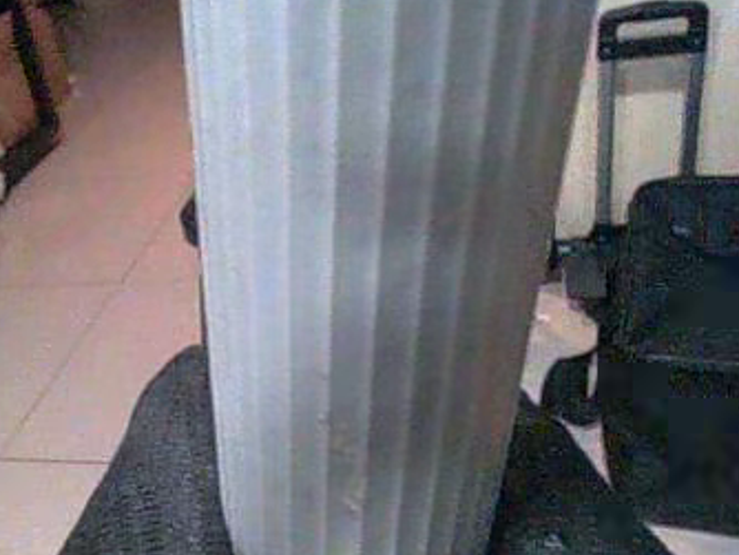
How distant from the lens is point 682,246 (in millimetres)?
1143

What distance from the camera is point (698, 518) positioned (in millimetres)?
1043

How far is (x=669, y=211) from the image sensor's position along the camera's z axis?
3.978 ft

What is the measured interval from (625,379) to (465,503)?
38.67 inches

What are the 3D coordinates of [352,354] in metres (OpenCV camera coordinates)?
(-0.001, 0.005, 0.055)

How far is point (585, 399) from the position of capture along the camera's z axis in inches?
48.76

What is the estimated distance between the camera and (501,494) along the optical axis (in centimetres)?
7.2

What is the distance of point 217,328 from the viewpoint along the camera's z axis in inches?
2.37

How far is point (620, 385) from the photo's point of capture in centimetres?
101.7

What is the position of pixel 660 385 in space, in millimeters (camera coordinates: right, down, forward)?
(300, 114, 976)

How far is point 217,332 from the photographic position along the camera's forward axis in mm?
60

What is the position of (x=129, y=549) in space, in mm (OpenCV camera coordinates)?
(-18, 20, 64)

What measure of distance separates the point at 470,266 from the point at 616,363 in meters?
0.991

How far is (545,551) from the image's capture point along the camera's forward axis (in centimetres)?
6.9

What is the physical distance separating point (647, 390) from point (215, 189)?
985 mm
